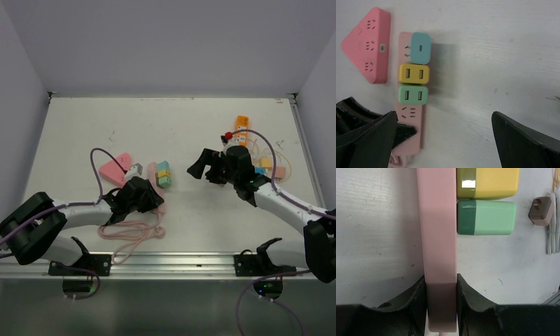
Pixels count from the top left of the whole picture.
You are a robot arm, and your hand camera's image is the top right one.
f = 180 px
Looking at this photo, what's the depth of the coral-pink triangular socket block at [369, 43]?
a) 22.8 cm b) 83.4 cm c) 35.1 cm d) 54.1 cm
c

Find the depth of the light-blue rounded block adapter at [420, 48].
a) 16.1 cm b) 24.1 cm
b

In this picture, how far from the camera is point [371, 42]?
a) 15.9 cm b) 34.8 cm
b

